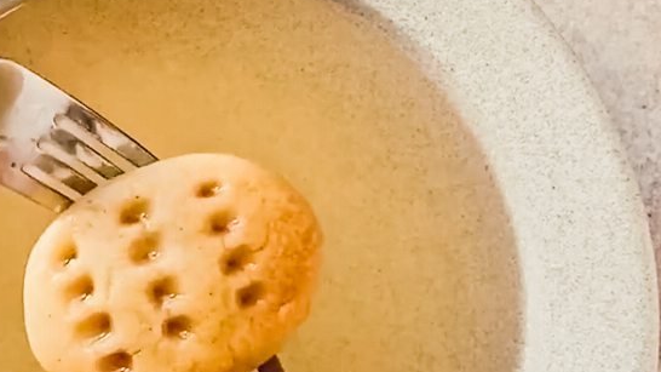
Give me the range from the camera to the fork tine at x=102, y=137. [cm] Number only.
54.6
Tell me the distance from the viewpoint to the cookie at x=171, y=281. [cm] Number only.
52.8
